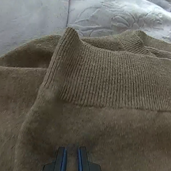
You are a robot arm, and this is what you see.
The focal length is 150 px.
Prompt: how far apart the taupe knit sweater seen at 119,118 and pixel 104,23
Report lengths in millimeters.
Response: Estimated: 140 millimeters.

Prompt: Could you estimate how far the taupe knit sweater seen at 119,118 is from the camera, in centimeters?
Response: It's about 12 centimeters away.

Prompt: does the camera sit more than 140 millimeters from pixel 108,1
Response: yes

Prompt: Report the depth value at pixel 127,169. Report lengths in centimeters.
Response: About 11 centimeters.

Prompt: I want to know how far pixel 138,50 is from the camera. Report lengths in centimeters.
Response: Around 18 centimeters.

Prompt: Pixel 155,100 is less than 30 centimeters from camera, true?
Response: yes

